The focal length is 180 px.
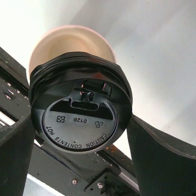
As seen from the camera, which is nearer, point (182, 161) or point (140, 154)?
point (182, 161)

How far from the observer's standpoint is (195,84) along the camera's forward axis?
0.335m

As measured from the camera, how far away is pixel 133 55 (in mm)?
293

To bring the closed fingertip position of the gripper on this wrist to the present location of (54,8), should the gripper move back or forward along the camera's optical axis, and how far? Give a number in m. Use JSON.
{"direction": "forward", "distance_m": 0.097}

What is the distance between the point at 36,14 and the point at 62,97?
17.9cm

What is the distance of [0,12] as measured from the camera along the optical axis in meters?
0.234

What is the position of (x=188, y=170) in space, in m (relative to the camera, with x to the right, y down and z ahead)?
(0.032, 0.026, 0.066)

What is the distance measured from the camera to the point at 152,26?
28.3 centimetres

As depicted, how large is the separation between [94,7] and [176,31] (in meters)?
0.139

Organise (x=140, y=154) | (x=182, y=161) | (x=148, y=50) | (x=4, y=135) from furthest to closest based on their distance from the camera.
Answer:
(x=148, y=50), (x=140, y=154), (x=4, y=135), (x=182, y=161)

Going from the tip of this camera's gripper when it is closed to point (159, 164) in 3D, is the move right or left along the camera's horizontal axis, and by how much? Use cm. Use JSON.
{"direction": "right", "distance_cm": 4.5}

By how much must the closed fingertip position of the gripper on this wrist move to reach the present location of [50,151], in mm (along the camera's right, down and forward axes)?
(-76, 83, 174)

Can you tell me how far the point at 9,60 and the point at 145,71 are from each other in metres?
0.222

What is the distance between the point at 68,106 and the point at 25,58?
0.172 m

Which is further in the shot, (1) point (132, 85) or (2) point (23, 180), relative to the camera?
(1) point (132, 85)

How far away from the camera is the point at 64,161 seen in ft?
1.100

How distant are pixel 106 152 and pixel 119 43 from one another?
211 mm

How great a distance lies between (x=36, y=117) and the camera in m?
0.129

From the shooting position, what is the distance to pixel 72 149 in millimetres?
149

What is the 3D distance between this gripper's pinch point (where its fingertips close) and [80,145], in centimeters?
2.3

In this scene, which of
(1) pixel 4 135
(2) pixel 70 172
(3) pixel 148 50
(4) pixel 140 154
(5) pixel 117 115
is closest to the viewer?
(1) pixel 4 135

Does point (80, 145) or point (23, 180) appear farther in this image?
point (80, 145)

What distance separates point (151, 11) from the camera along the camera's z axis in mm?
275

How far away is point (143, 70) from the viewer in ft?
1.003

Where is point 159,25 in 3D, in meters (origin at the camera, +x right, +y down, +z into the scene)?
(0.097, -0.115, 0.285)

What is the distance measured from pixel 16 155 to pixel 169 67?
28.7 centimetres

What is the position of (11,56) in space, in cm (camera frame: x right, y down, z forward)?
(-13.3, -6.4, 25.9)
